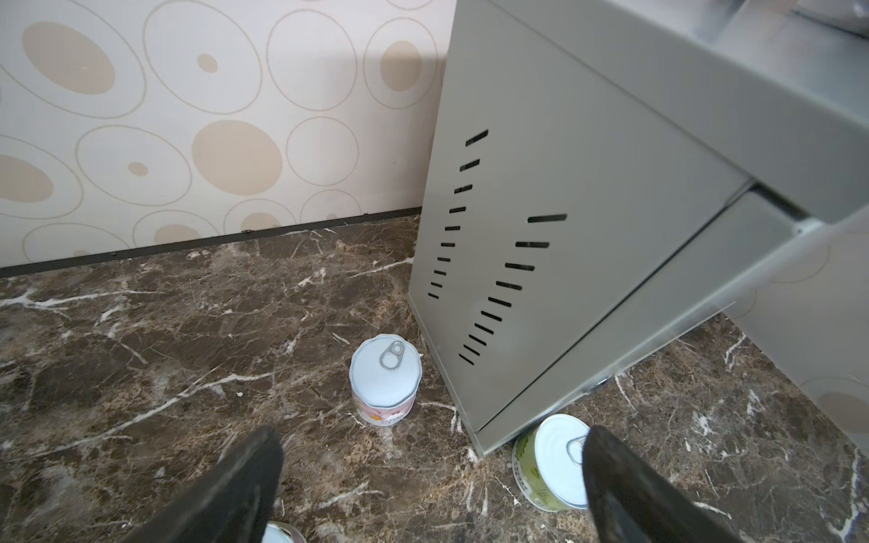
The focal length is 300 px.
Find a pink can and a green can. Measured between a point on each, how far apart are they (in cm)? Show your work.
Pink can: at (385, 380), depth ≈ 30.8 cm
Green can: at (550, 465), depth ≈ 28.7 cm
Offset across the image ≈ 17.3 cm
Depth offset = 30.8 − 28.7 = 2.1 cm
Total distance = √(offset across the image² + depth offset²) = √(17.3² + 2.1²) = 17.4 cm
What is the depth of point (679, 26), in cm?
10.2
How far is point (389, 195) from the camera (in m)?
0.559
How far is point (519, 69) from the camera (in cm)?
16.0
